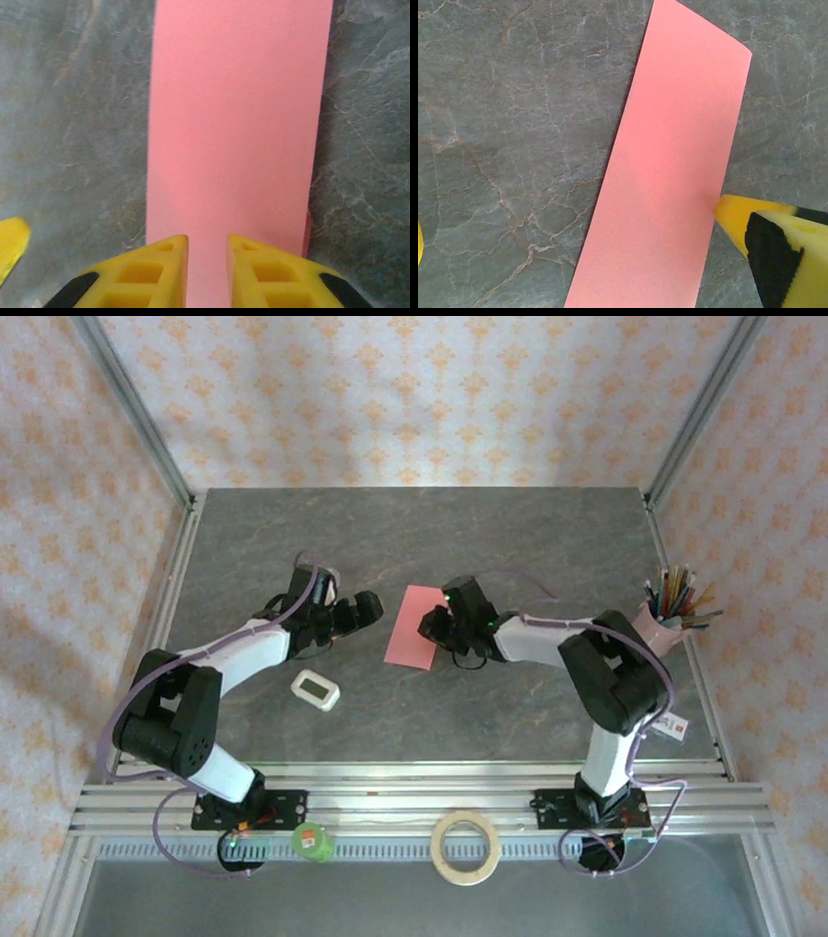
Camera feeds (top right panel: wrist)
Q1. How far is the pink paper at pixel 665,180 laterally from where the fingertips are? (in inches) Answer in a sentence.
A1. The TCP must translate sideways to align with the pink paper at pixel 665,180, by 2.1 inches right.

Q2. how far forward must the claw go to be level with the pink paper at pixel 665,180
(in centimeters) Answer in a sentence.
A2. The approach depth from the fingertips to the pink paper at pixel 665,180 is about 10.1 centimeters.

